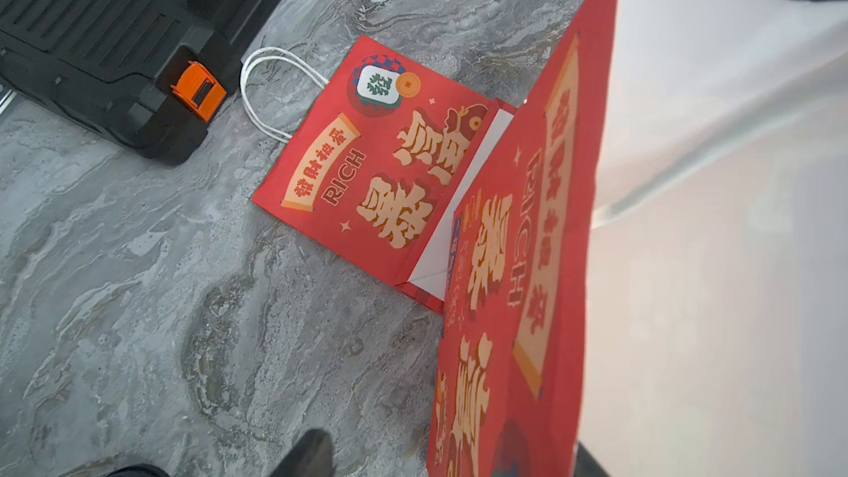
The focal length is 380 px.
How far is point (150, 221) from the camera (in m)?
0.373
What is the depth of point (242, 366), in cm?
33.9
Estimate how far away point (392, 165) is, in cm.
38.1
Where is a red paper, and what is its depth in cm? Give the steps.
Location: (366, 174)
Endpoints: (344, 257), (444, 77)
Size in the image = sqrt((444 - 344)^2 + (257 - 77)^2) = 206 px
Actual size ≈ 20.4 cm
Depth = focal length * actual size / size in the image = 380 * 20.4 / 206 = 37.6 cm
